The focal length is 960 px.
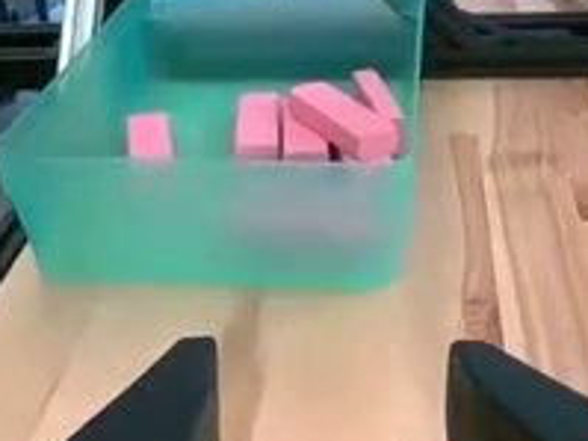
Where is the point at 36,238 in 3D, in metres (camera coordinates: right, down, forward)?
(-0.117, 0.008, 0.434)

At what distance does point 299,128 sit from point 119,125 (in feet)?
0.37

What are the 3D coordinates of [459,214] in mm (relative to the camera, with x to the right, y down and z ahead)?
(82, -3, 479)

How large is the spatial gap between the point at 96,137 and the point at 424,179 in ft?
0.60

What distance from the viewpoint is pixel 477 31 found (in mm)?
639

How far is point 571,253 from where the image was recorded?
444mm

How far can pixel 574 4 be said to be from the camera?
0.71 m

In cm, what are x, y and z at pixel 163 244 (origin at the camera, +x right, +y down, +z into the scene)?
(-5.8, 1.0, 42.3)

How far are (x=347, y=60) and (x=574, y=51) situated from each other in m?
0.15

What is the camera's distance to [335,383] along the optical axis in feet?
1.22

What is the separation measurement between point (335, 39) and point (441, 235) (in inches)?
7.48

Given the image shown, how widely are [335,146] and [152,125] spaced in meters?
0.12

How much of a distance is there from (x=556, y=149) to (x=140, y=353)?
269 millimetres

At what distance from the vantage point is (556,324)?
39.8cm

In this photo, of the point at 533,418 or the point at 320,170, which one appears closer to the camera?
the point at 533,418

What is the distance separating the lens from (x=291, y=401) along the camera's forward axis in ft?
1.20

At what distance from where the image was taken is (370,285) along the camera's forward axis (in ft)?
1.39

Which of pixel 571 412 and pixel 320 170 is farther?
pixel 320 170

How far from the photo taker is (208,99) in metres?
0.61

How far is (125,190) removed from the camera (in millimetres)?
409
